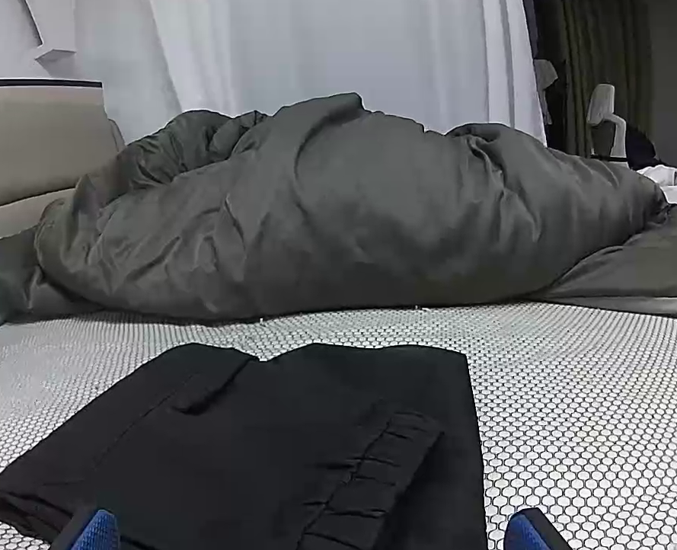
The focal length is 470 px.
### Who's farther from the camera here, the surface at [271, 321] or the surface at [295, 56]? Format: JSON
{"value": "surface at [295, 56]"}

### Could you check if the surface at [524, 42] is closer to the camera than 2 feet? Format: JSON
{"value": false}

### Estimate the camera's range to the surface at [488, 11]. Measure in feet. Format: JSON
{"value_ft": 5.8}

